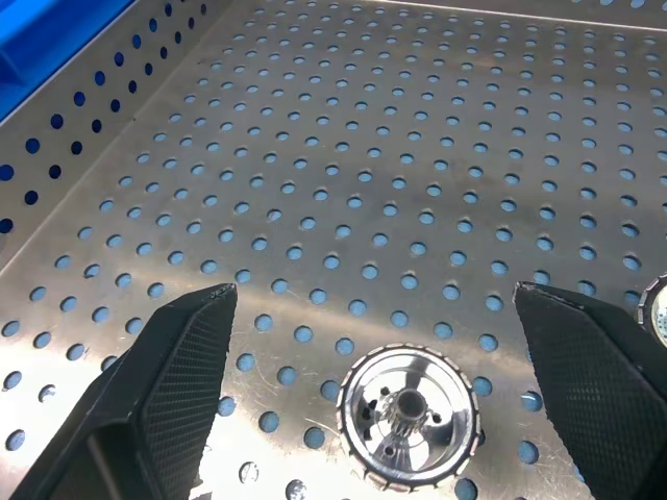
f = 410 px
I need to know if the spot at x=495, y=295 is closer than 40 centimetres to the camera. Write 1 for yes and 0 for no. 1
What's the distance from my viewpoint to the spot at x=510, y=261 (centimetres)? 22.3 centimetres, roughly.
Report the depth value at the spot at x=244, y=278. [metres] About 0.229 metres from the camera.
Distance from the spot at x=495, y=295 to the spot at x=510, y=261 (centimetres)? About 2.3 centimetres, straight-line.
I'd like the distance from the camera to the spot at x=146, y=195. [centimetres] Roughly 26.2 centimetres from the viewpoint.
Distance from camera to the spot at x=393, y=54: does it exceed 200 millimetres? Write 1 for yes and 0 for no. 1
